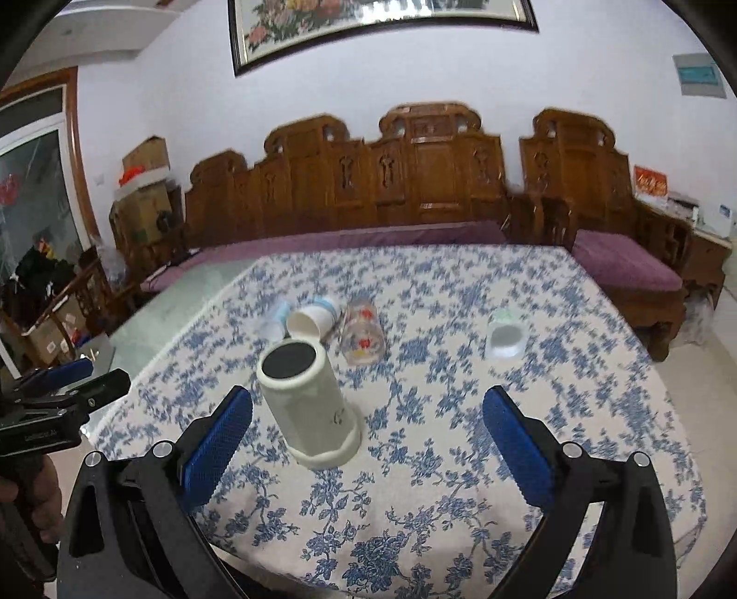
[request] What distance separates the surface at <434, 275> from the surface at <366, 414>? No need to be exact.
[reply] about 402 millimeters
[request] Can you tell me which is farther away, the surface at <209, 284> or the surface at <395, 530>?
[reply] the surface at <209, 284>
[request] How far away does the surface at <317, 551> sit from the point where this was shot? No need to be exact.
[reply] about 190 millimeters
